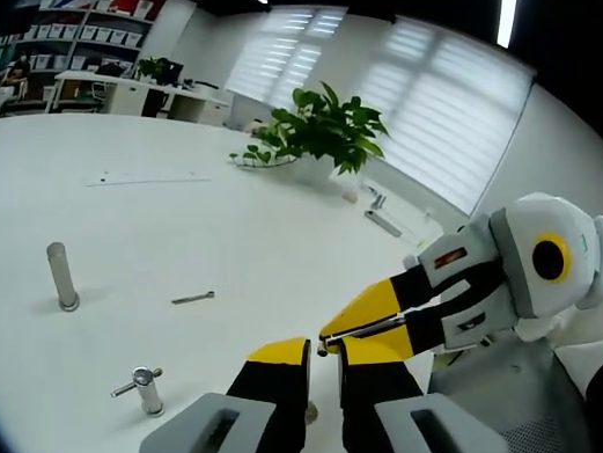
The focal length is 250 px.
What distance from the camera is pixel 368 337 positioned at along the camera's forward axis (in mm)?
120

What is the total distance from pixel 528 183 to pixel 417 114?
1314mm

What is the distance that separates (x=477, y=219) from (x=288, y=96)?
125.92 inches

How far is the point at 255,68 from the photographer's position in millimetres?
3129

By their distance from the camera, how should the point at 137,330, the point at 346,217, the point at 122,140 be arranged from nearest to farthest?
the point at 137,330
the point at 122,140
the point at 346,217

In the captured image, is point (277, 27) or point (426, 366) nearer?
point (426, 366)

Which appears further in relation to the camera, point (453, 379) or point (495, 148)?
point (495, 148)

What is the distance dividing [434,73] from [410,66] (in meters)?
0.274

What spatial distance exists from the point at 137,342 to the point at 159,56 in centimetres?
539.7

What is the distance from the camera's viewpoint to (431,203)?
6.850 ft

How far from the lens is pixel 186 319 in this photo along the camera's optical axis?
216 mm

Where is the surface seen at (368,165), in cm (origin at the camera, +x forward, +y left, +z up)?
(238.5, -67.9, 63.0)

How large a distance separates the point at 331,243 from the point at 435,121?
2181 millimetres

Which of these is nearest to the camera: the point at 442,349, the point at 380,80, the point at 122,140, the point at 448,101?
the point at 442,349

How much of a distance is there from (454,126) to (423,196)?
779 millimetres

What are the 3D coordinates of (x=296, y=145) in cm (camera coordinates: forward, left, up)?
(76.0, 1.7, 26.0)

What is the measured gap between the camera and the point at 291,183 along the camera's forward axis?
780 millimetres

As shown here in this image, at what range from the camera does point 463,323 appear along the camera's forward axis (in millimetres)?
115

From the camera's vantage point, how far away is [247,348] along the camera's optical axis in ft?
0.720

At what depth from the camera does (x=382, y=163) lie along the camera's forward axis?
7.562 feet

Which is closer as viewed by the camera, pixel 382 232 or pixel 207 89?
pixel 382 232

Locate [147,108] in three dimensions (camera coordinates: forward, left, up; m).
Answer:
(2.603, 2.150, 1.619)

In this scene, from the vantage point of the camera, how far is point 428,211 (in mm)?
1488
